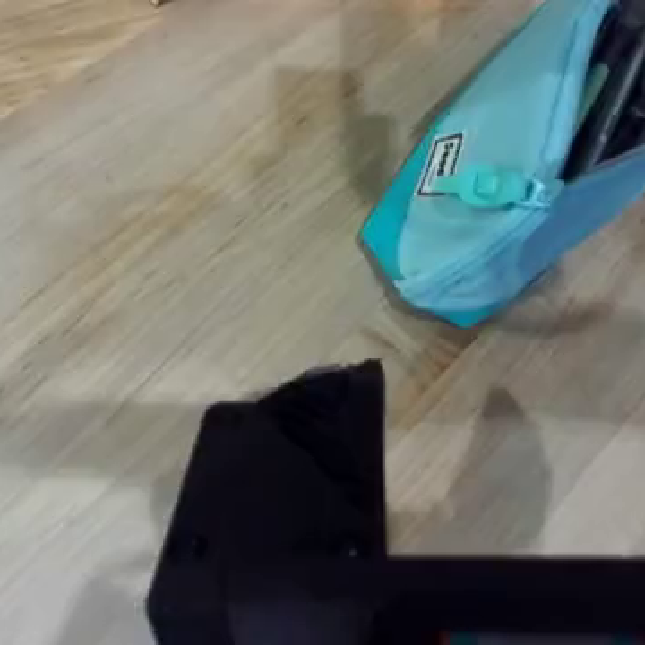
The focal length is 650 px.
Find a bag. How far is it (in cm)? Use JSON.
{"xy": [477, 217], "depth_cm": 27.7}
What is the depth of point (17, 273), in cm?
28.7
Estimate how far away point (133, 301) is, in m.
0.298
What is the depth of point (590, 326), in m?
0.363
